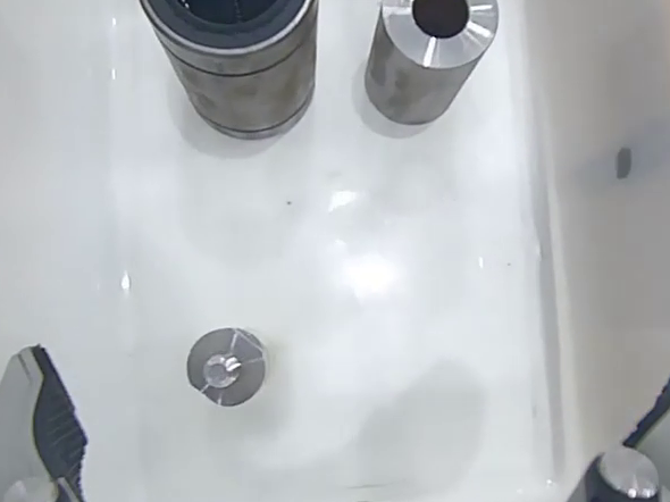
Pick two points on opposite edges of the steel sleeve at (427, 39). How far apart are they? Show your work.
Physical span ≈ 3.6 cm
Opposite edges: (375, 29), (485, 52)
Span in pixels = √((485 - 375)² + (52 - 29)²) = 112 px
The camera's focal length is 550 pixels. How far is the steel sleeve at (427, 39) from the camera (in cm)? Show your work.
Depth = focal length · physical span / span in pixels = 550 · 3.6 / 112 = 17.7 cm
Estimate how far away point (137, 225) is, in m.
0.216
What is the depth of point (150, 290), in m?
0.216
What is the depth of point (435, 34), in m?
0.175
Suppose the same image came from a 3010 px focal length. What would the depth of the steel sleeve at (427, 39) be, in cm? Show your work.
Depth = focal length · physical span / span in pixels = 3010 · 3.6 / 112 = 96.8 cm
